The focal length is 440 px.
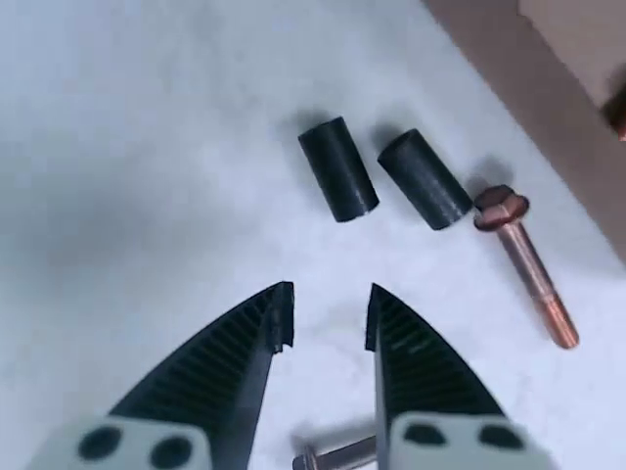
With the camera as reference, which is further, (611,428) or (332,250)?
(611,428)

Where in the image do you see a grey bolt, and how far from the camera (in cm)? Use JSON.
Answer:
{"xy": [337, 453], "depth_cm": 18.9}

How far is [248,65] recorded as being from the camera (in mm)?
157

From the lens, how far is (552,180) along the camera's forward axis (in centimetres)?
16.9

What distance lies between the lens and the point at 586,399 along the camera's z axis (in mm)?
192

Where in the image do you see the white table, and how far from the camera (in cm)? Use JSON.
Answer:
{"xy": [147, 117], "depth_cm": 16.1}

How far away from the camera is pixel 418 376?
9.4 cm

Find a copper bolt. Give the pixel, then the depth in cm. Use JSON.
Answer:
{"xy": [525, 264], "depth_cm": 16.3}

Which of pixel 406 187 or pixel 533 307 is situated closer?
pixel 406 187

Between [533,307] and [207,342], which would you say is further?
[533,307]

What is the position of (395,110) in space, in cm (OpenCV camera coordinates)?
(2.7, -4.6, 16.2)

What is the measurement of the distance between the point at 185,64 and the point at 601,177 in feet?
0.512

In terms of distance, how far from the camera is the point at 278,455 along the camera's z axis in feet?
0.645

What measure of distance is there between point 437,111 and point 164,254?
4.61 inches

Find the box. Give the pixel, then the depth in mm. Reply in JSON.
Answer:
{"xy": [548, 69], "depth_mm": 156}

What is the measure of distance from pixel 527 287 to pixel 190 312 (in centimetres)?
13.3

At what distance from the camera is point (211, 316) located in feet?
0.589

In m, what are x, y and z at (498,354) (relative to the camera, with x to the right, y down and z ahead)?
(0.074, 0.050, 0.186)

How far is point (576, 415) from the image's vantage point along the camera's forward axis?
19.4cm

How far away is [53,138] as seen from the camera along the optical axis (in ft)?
0.531

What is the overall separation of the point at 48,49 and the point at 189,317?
0.361 ft
